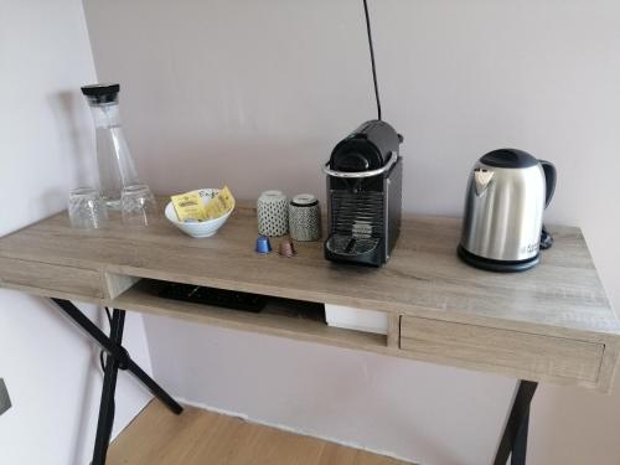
Is the coffee machine drip tray at [351, 246] farther from the camera than the glass carafe at [110, 143], or is it the other way around?
(A) the glass carafe
(B) the coffee machine drip tray
A
Figure out the length of the kettle lid at [509, 159].
(A) 0.2 ft
(B) 0.3 ft
B
Width across the white ceramic bowl at [201, 226], please.
0.4 ft
how long the electric kettle at [506, 211] in real life
(A) 0.4 ft
(B) 0.1 ft
(C) 0.2 ft
(D) 0.7 ft
D
Sanity check: how long is the glass carafe at [110, 143] really?
(A) 1.5 ft
(B) 1.0 ft
B
